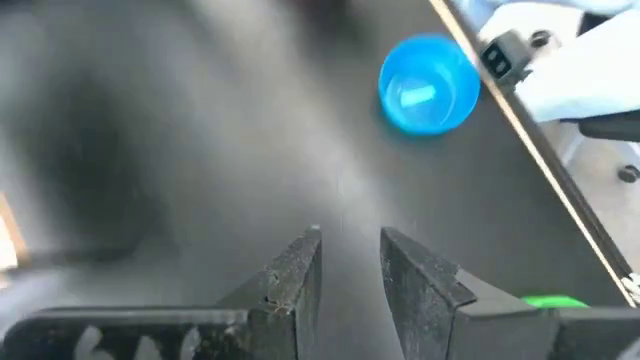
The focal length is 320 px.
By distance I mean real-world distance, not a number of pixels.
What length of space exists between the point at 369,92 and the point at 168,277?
35.0 cm

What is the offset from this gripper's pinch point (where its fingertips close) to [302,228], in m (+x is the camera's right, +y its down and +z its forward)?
(-0.036, 0.038, 0.299)

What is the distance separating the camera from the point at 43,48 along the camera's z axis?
44.0cm

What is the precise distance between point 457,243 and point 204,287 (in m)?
0.321

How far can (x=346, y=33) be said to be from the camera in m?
0.440

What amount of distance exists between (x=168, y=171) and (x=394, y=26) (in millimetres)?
359

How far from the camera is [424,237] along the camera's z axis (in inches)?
16.01

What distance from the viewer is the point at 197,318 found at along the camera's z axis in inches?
1.38

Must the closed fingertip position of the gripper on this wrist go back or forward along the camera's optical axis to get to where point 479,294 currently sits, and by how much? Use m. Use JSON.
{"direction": "back", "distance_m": 0.048}

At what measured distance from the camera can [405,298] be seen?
0.081m

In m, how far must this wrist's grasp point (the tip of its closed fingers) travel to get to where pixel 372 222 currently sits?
0.306

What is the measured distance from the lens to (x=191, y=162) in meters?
0.420

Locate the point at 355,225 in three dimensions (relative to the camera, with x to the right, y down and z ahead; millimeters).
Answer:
(41, 53, 409)

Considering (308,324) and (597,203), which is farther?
(597,203)

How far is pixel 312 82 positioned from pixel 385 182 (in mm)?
164

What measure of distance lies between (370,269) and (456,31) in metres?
0.339

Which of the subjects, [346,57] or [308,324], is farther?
[346,57]

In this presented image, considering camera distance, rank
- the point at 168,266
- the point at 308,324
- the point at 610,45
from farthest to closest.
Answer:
the point at 610,45
the point at 168,266
the point at 308,324

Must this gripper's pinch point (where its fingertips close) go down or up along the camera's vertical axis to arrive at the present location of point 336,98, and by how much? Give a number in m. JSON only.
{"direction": "up", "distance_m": 0.131}

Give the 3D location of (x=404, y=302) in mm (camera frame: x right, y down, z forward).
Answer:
(21, 30, 82)

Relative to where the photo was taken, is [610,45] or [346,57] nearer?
[346,57]

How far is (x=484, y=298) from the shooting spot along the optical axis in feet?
0.199

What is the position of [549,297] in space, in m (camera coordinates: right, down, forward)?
(0.280, 0.141, 0.396)

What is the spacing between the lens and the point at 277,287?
2.55 inches

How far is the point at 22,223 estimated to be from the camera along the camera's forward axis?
41.3 cm

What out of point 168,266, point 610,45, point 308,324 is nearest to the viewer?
point 308,324

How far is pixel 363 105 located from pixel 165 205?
287mm
